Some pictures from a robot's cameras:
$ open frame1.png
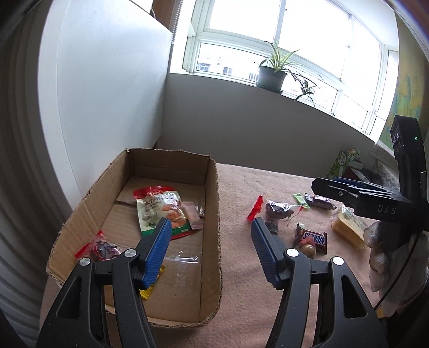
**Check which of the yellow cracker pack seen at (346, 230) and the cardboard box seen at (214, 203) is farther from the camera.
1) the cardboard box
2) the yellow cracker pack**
2

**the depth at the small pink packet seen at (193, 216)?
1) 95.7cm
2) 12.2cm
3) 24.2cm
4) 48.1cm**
3

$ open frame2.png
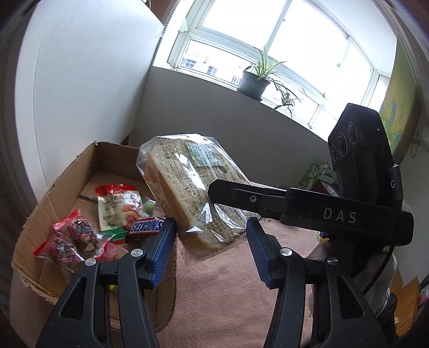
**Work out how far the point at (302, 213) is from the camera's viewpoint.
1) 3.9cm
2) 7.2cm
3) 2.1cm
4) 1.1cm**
2

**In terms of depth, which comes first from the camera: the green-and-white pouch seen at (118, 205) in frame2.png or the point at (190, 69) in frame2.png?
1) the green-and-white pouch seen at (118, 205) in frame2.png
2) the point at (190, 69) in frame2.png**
1

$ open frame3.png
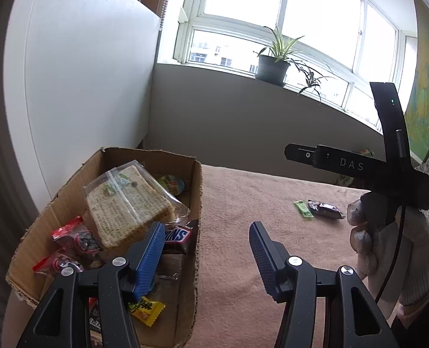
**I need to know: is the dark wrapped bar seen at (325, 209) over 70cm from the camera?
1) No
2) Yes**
1

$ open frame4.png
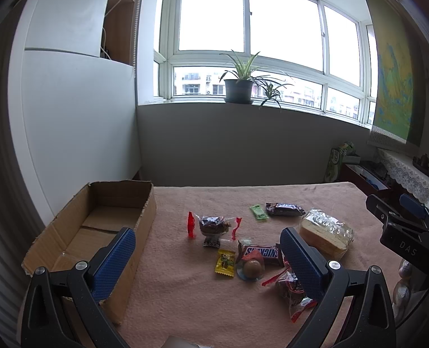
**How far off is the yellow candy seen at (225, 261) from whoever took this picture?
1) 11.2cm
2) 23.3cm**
2

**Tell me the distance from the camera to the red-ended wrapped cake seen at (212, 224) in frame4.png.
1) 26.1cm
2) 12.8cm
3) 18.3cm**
1

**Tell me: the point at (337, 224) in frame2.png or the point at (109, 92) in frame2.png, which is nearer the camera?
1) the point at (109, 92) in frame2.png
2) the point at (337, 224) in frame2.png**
2

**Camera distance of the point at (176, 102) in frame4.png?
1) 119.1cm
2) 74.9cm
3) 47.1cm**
2

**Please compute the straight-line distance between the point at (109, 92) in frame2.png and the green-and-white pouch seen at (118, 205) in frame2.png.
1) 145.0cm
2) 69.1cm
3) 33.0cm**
3

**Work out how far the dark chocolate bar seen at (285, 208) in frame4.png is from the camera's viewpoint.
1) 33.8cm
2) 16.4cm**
1

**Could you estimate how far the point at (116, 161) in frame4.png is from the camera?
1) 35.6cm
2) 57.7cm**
2

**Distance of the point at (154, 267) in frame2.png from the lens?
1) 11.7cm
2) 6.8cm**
2

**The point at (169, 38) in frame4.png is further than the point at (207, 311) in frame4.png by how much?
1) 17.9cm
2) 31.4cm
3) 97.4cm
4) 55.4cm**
3

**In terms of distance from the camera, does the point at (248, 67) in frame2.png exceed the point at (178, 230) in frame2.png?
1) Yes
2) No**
1

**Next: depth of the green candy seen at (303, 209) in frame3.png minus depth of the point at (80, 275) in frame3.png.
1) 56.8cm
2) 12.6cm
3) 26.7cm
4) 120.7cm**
3

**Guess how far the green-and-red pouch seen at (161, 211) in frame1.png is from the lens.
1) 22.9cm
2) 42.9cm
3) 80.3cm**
1

